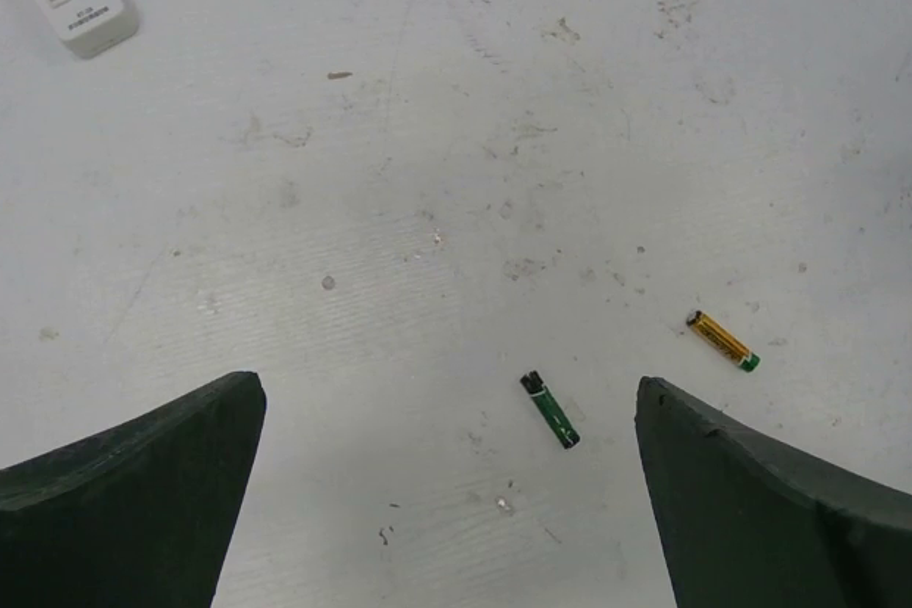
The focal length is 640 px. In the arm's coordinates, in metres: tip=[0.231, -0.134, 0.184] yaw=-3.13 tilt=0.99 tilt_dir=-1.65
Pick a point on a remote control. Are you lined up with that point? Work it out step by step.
Remote control: at (81, 3)
Going straight down, the gripper lands at: (417, 378)
Gap right in the image ≈ -0.165 m
Gap up in the image ≈ 0.178 m
Image right, in the arm's axes = (cos(yaw), sin(yaw)) = (cos(-3.13), sin(-3.13)) = (-1.000, -0.012)
Image up, in the arm's axes = (-sin(yaw), cos(yaw)) = (0.012, -1.000)
Move = gap right × image right + gap up × image up = -0.165 × (-1.000, -0.012) + 0.178 × (0.012, -1.000) = (0.167, -0.176) m
New position = tip + move = (0.231, -0.134) + (0.167, -0.176) = (0.398, -0.310) m
Distance to move = √(0.167² + (-0.176)²) = 0.243 m
Lined up (within 0.02 m)? 0.243 ≥ 0.02, so no
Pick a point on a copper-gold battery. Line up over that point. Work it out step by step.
Copper-gold battery: at (704, 326)
Going straight down, the gripper lands at: (417, 378)
Gap right in the image ≈ 0.151 m
Gap up in the image ≈ 0.028 m
Image right, in the arm's axes = (cos(yaw), sin(yaw)) = (cos(-3.13), sin(-3.13)) = (-1.000, -0.012)
Image up, in the arm's axes = (-sin(yaw), cos(yaw)) = (0.012, -1.000)
Move = gap right × image right + gap up × image up = 0.151 × (-1.000, -0.012) + 0.028 × (0.012, -1.000) = (-0.151, -0.030) m
New position = tip + move = (0.231, -0.134) + (-0.151, -0.030) = (0.080, -0.164) m
Distance to move = √((-0.151)² + (-0.030)²) = 0.154 m
Already lined up (within 0.02 m)? 0.154 ≥ 0.02, so no
